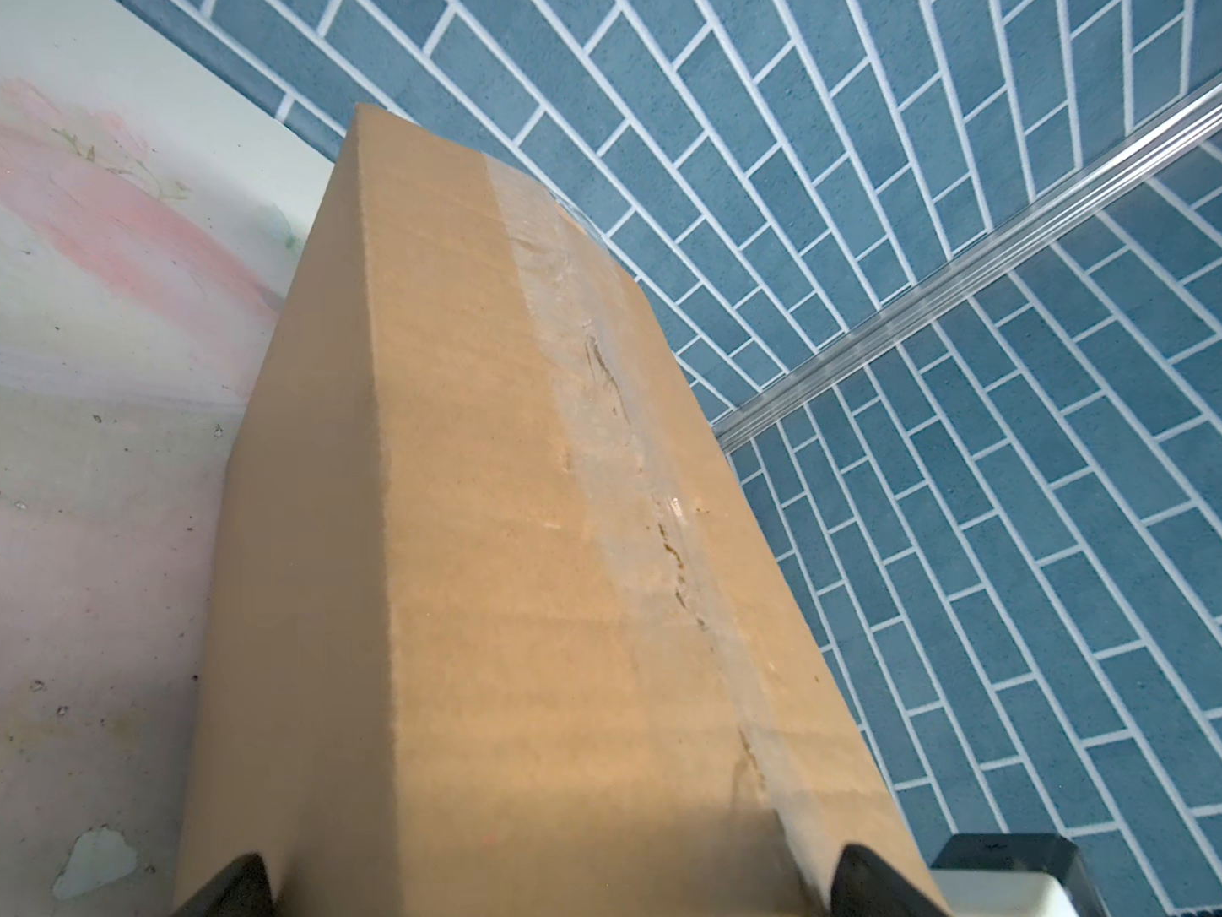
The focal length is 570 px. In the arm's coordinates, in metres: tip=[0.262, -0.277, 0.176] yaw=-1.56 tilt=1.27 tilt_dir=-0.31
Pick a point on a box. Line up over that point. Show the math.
Box: at (531, 756)
Where the gripper would land: (541, 876)
Gap right in the image ≈ -0.014 m
Gap up in the image ≈ 0.011 m
Image right, in the arm's axes = (cos(yaw), sin(yaw)) = (cos(-1.56), sin(-1.56)) = (0.011, -1.000)
Image up, in the arm's axes = (-sin(yaw), cos(yaw)) = (1.000, 0.011)
Move = gap right × image right + gap up × image up = -0.014 × (0.011, -1.000) + 0.011 × (1.000, 0.011) = (0.011, 0.014) m
New position = tip + move = (0.262, -0.277) + (0.011, 0.014) = (0.273, -0.263) m
Distance to move = √(0.011² + 0.014²) = 0.018 m
Already lined up (within 0.02 m)? 0.018 < 0.02, so yes
